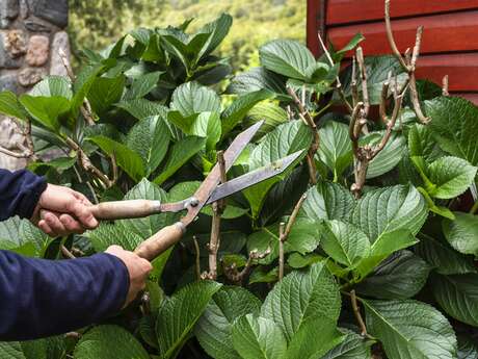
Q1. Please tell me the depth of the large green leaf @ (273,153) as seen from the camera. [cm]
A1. Approximately 183.0 centimeters.

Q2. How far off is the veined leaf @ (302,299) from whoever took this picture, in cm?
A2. 158.7 centimeters.

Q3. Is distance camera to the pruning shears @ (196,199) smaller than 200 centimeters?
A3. Yes.

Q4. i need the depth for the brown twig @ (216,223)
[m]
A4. Around 1.676 meters.

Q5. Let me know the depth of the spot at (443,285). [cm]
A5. Around 179.0 centimeters.

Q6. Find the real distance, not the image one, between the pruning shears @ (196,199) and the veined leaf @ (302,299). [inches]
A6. Around 9.6 inches.

